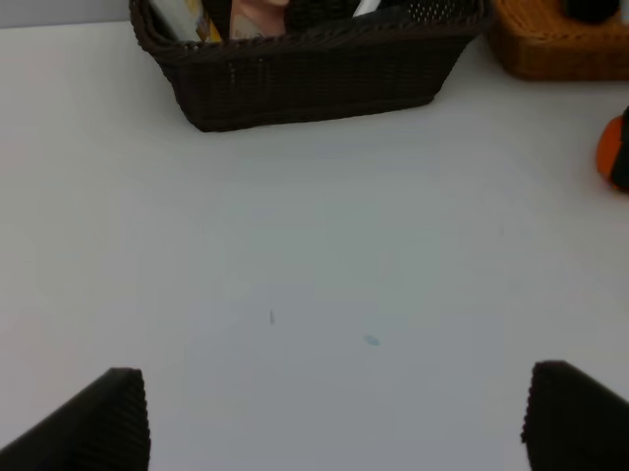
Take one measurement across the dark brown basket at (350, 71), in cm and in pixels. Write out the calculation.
Actual span: about 19.9 cm
Edge pixels: (159, 65), (453, 65)
Span in the image = 453 - 159 = 294 px
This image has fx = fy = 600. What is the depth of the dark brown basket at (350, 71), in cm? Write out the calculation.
Distance = focal length * actual span / span in the image = 600 * 19.9 / 294 = 40.6 cm
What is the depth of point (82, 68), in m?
0.472
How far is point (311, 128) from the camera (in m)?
0.442
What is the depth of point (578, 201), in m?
0.409
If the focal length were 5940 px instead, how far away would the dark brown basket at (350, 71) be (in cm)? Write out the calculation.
Distance = focal length * actual span / span in the image = 5940 * 19.9 / 294 = 402.1 cm
